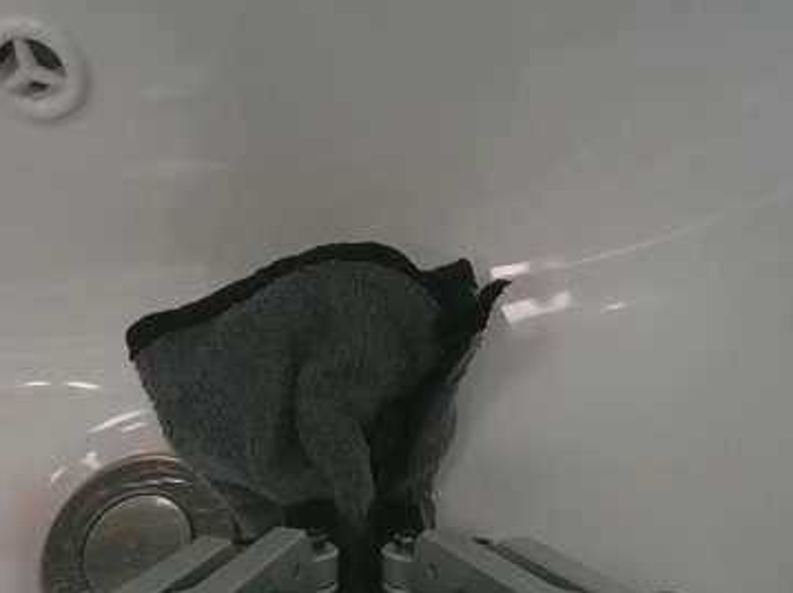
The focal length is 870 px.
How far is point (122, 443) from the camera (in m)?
0.281
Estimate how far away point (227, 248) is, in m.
0.267
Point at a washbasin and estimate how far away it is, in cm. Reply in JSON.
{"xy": [384, 21], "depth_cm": 21.4}
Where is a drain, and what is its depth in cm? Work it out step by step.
Position in the image: (29, 60)
Opposite edges: (1, 20), (63, 114)
Size in pixels = √((63 − 1)² + (114 − 20)²) = 113 px
True size ≈ 2.8 cm
Distance = focal length × true size ÷ size in pixels = 870 × 2.8 ÷ 113 = 21.6 cm
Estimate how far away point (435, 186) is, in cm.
24.6
